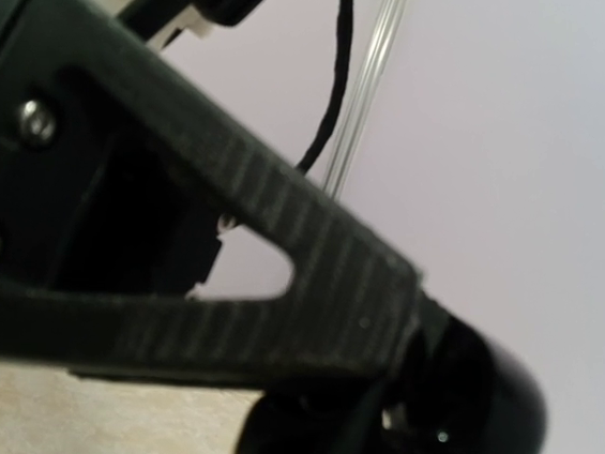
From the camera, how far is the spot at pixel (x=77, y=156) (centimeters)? 8.6 centimetres from the camera.
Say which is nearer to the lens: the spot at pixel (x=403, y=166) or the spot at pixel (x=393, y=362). That would be the spot at pixel (x=393, y=362).
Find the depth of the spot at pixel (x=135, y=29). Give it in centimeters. Close to 12.4 centimetres.
